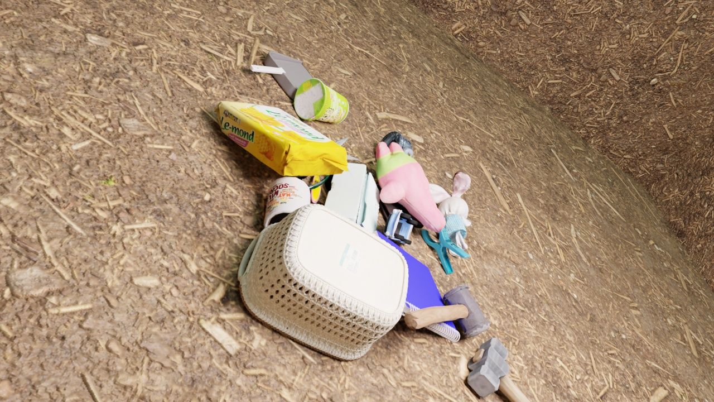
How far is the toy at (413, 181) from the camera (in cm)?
114.5
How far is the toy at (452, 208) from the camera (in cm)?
124.6
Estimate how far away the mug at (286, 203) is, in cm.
89.2
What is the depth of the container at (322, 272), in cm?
78.0
